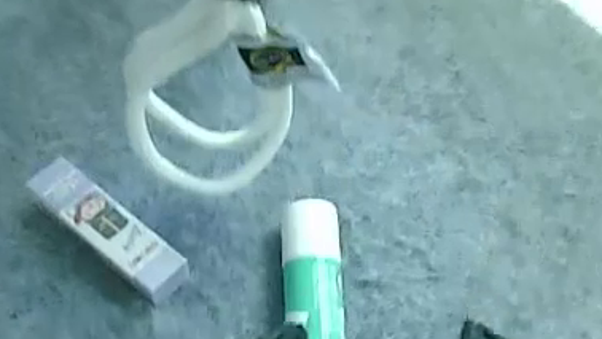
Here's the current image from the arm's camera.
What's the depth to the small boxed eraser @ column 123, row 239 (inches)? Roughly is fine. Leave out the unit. 9
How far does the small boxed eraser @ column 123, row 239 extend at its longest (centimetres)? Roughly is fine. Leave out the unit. 6
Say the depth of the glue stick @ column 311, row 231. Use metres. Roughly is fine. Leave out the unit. 0.24
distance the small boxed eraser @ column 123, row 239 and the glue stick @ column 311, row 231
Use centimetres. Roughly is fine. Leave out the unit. 6
